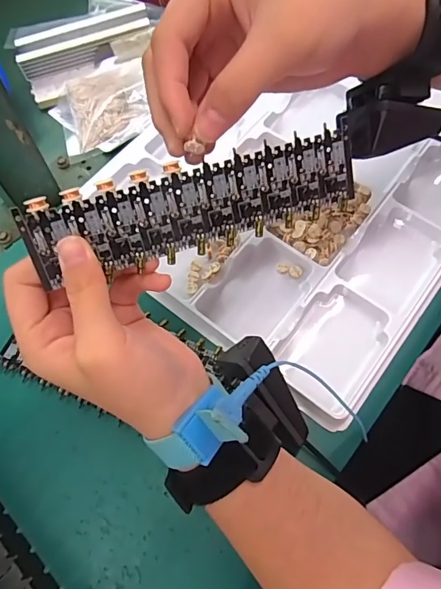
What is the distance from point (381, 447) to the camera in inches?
17.75

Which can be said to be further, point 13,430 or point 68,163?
point 68,163

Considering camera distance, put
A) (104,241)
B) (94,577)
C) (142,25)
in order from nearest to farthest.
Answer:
(104,241) → (94,577) → (142,25)

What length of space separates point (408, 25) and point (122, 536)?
331mm

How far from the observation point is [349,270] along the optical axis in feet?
1.153

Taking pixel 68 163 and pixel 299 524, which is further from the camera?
pixel 68 163

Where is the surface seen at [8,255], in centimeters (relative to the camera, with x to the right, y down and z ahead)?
(-18.0, -3.3, 36.9)

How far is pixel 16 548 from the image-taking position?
0.899ft

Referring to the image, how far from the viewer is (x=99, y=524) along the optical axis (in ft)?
0.932

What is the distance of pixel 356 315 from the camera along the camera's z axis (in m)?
0.342

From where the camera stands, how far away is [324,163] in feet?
0.728

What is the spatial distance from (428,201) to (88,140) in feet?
1.021

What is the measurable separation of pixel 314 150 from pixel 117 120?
26.2 cm

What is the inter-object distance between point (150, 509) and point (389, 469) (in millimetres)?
265

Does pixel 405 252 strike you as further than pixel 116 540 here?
Yes

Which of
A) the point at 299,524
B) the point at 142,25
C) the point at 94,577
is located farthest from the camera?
the point at 142,25

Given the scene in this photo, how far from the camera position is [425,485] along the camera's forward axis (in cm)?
41.6

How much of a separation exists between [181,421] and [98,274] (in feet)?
0.254

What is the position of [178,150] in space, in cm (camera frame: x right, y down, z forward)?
(-2.0, -6.7, 20.5)

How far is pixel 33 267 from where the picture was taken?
0.673ft

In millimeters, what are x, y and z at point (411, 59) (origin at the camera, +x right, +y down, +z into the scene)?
(101, -124, 233)

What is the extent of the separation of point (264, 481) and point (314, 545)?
0.145ft

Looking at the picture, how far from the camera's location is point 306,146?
216 millimetres
